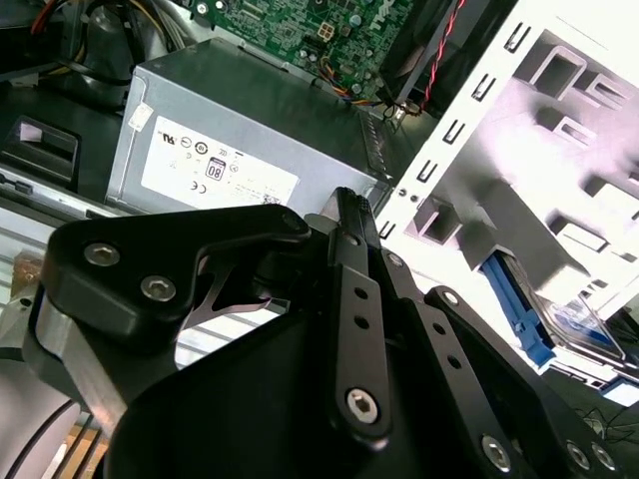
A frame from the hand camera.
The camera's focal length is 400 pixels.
the bare grey metal block at x=84, y=367 distance to camera - 2.8 inches
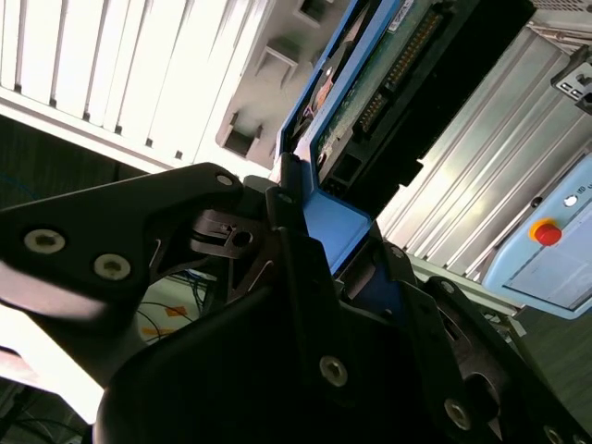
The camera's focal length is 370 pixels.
the surface at x=349, y=88 distance to camera - 5.8 inches
